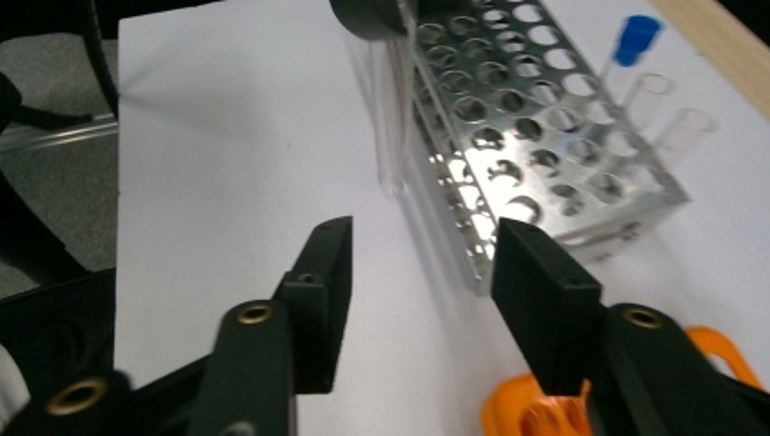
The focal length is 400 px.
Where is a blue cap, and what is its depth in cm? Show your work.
Position in the image: (643, 26)
Edge pixels: (623, 31), (647, 48)
Apparent size = √((647 − 623)² + (48 − 31)²) = 29 px
Real size ≈ 1.4 cm
Depth = focal length × real size / apparent size = 400 × 1.4 / 29 = 19.3 cm
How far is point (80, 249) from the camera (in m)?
1.014
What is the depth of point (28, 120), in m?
1.130
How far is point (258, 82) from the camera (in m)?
0.342
